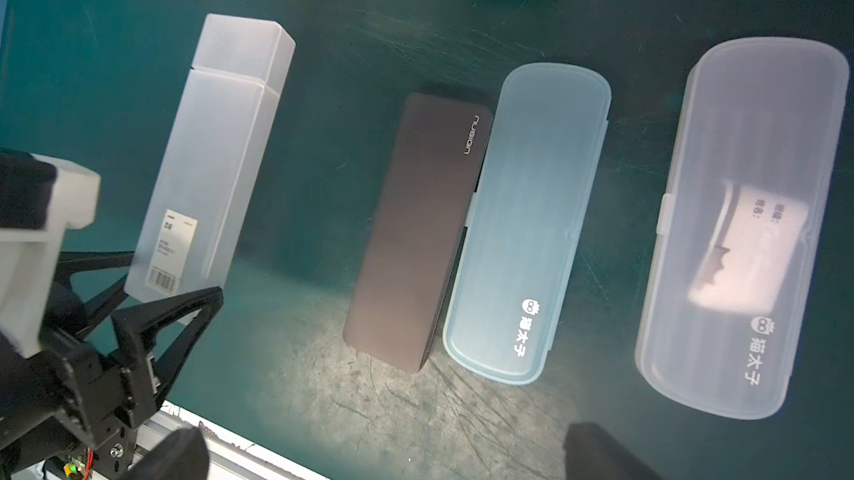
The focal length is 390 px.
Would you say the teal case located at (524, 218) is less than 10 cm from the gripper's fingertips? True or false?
False
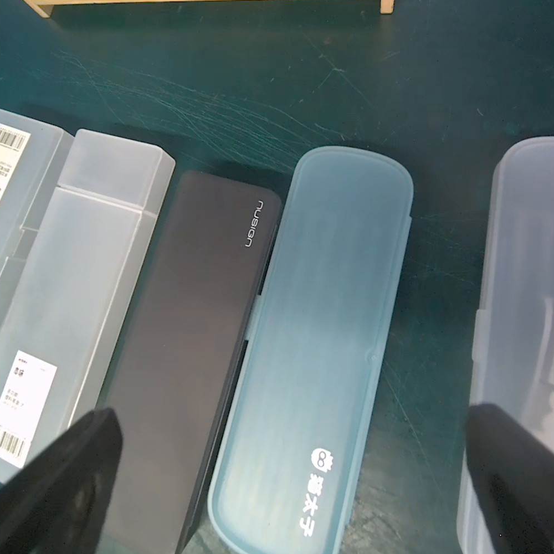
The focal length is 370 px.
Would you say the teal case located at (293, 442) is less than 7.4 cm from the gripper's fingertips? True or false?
False
